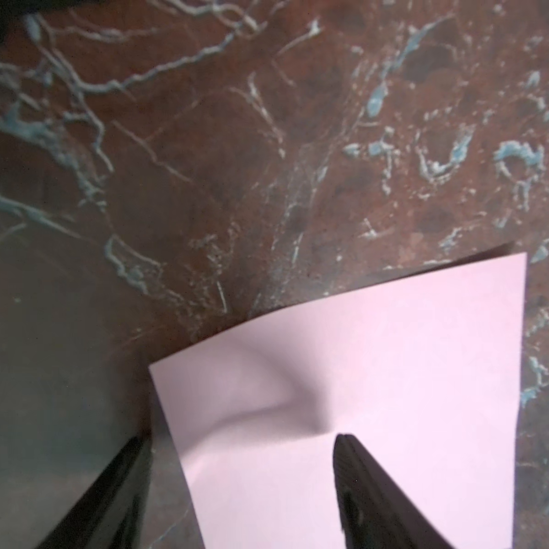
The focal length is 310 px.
To aim the arm at the paper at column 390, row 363, jog it 49 mm to the right and 17 mm up.
For the fingertips to be even with the paper, the arm must advance 16 mm.
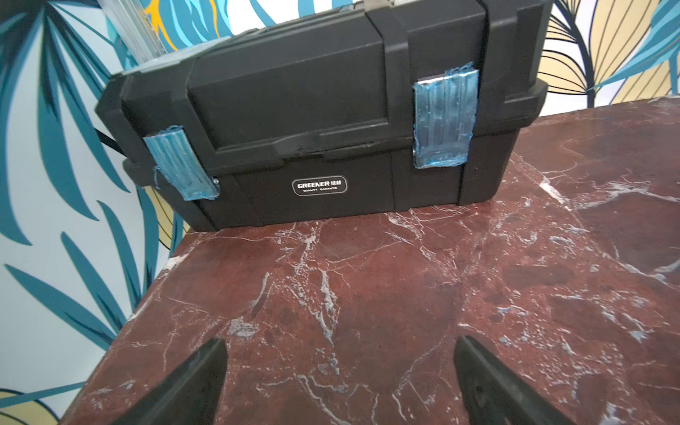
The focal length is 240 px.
To aim the arm at the black toolbox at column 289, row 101, jog it 43 mm to the left and 75 mm up.
For the fingertips to be even with the black toolbox, the arm must advance 159 mm.
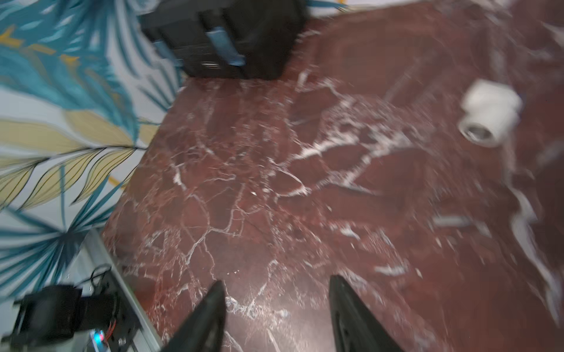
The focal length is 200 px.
To aim the arm at the black toolbox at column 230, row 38, jog it 93 mm to the left and 133 mm up.
For the fingertips to be even with the black toolbox, the arm must advance 376 mm.
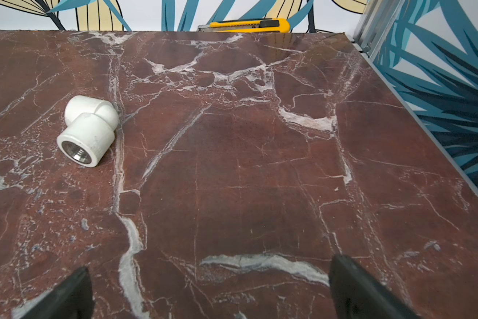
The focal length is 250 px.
For the fingertips to be even with the small white pipe elbow, the arm must advance 139 mm.
